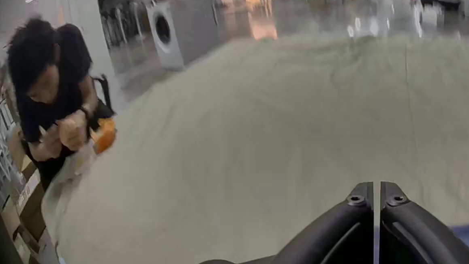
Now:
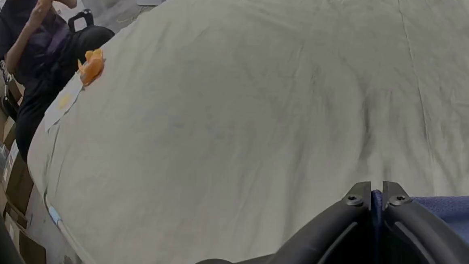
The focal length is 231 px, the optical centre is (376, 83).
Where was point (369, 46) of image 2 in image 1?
[369, 130]
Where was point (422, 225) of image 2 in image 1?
on the gripper
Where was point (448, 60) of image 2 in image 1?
[458, 138]
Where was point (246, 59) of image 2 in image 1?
[242, 149]
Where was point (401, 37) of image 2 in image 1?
[406, 115]
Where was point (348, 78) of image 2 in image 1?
[342, 172]
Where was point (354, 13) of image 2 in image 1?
[357, 90]
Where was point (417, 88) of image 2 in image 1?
[419, 180]
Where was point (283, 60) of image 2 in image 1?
[277, 152]
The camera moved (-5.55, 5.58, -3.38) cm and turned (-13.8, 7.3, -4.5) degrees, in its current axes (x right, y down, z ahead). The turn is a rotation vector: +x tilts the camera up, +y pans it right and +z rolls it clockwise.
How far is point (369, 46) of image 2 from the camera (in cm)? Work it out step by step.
Match in image 1: (369, 130)
Lens distortion: small
Corrected for the turn = (369, 130) rotated by (13.8, -7.3, 4.5) degrees = (338, 72)
Shift in x = 338 − 369 = -31 px
Pixels from centre = 338 − 376 = -38 px
Depth = (focal length × move right − pixels from centre × move ahead) ÷ shift = (231 × (-5.55) − (-38) × (-3.38)) ÷ (-31) = (-1282.05 − 128.44) ÷ (-31) = -1410.49 ÷ (-31) = 45.5 cm
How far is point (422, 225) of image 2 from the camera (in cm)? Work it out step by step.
Match in image 1: it moves with the camera, so can't triangulate
Estimated depth ≈ 6.9 cm
